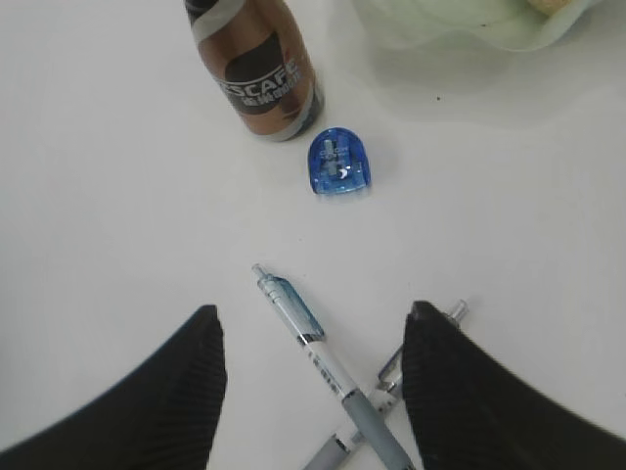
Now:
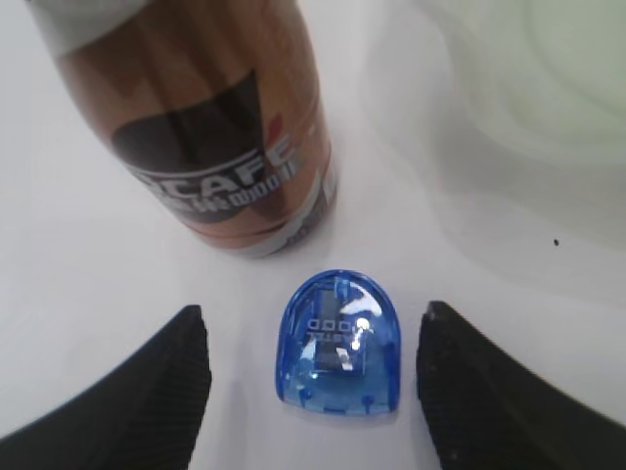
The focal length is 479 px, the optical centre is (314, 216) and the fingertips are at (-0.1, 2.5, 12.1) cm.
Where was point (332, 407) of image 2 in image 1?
[340, 191]
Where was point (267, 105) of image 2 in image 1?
[283, 44]
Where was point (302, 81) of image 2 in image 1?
[294, 33]
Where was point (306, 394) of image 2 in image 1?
[326, 187]
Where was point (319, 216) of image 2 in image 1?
[316, 112]
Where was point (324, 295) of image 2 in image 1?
[326, 142]
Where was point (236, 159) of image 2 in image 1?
[274, 70]
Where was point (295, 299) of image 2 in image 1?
[312, 147]
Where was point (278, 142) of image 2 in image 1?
[289, 61]
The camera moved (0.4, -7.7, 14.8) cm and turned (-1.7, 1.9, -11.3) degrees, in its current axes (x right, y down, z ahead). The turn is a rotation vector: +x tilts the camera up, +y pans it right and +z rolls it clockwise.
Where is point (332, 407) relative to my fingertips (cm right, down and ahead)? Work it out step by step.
In image 1: (340, 191)
Lens distortion: small
Without the rotation = (340, 191) rotated by (1.7, -1.9, 11.3) degrees = (330, 181)
Disparity in y = 181 - 407 = -226 px
Pixels from centre = 181 - 216 = -35 px
Depth = (focal length * move down - pixels from centre * move ahead) / disparity = (479 * (-7.7) - (-35) * 14.8) / (-226) = (-3688.3 - (-518)) / (-226) = -3170.3 / (-226) = 14.0 cm
Right of the camera = (x - centre x) * depth / focal length = (332 - 314) * 14.0 / 479 = 0.5 cm
Down from the camera = (y - centre y) * depth / focal length = (407 - 216) * 14.0 / 479 = 5.6 cm
Offset = (right, down, depth) - fingertips = (0.5, 5.6, 14.0) - (-0.1, 2.5, 12.1) = (0.6, 3.1, 1.9) cm
Would the fingertips close on that exact spot? no
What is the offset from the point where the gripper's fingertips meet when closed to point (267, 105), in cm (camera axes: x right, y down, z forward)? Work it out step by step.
In image 1: (283, 44)
Lens distortion: small
Without the rotation = (283, 44) rotated by (1.7, -1.9, 11.3) degrees = (303, 23)
Disparity in y = 23 - 105 = -82 px
Pixels from centre = 23 - 216 = -193 px
Depth = (focal length * move down - pixels from centre * move ahead) / disparity = (479 * (-7.7) - (-193) * 14.8) / (-82) = (-3688.3 - (-2856.4)) / (-82) = -831.9 / (-82) = 10.1 cm
Right of the camera = (x - centre x) * depth / focal length = (267 - 314) * 10.1 / 479 = -1.0 cm
Down from the camera = (y - centre y) * depth / focal length = (105 - 216) * 10.1 / 479 = -2.3 cm
Offset = (right, down, depth) - fingertips = (-1.0, -2.3, 10.1) - (-0.1, 2.5, 12.1) = (-0.9, -4.8, -2.0) cm
Would the fingertips close on that exact spot? no
